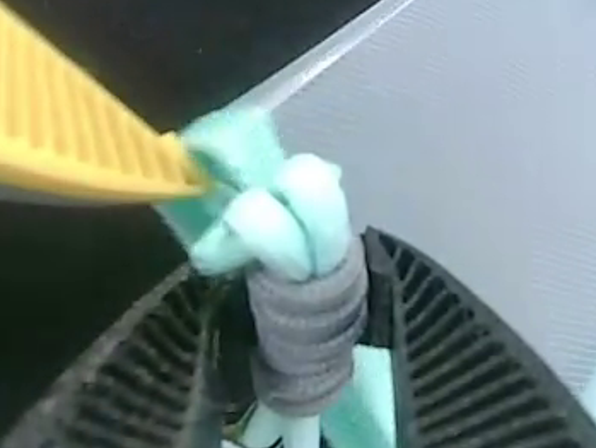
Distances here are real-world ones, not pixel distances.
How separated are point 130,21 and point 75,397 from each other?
0.535 feet

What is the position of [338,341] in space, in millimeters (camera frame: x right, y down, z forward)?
(7, 18, 124)

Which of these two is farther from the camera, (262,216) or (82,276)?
(82,276)

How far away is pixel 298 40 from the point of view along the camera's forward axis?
0.247m

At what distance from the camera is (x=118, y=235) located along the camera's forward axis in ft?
0.739

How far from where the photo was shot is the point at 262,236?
11.4 centimetres

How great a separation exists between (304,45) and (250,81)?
0.022 meters

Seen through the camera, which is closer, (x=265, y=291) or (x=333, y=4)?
(x=265, y=291)

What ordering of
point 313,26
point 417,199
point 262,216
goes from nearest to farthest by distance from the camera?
point 262,216 → point 417,199 → point 313,26

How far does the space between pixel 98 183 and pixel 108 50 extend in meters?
0.138

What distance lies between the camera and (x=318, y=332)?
12.2 centimetres

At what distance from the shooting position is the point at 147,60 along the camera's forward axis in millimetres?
236

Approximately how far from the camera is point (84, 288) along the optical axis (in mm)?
221

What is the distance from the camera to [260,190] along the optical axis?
118 mm

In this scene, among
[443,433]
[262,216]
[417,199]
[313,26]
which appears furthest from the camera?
[313,26]

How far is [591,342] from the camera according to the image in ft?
0.789

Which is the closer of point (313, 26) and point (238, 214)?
point (238, 214)

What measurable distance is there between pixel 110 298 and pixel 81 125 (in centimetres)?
12.1

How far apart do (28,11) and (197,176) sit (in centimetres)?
13.5

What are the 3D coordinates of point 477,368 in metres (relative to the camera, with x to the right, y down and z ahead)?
(0.023, 0.018, 0.100)

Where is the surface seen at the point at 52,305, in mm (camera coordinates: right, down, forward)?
(-66, 21, 219)

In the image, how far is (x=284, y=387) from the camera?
0.128 metres

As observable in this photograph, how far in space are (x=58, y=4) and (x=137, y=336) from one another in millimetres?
157
